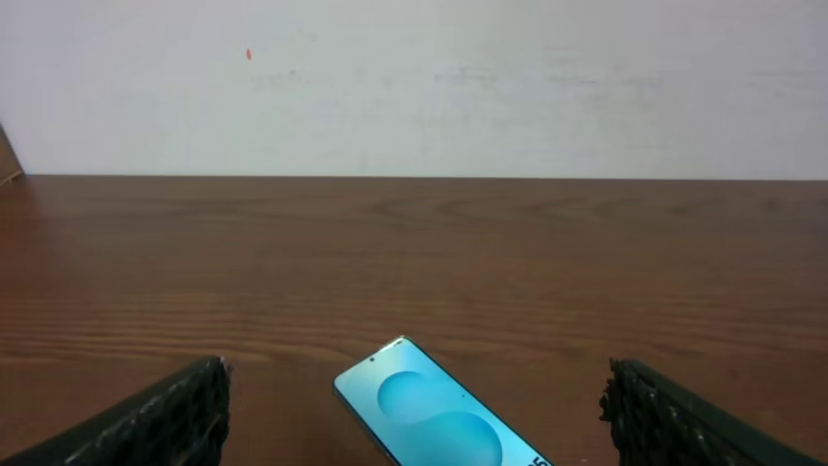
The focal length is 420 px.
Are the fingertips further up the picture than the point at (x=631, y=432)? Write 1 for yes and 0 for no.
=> 1
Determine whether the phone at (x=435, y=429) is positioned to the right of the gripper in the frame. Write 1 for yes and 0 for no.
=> 1
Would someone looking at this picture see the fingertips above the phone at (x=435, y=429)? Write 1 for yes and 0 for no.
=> 1
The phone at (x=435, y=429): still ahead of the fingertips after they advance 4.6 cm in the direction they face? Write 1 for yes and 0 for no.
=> 1
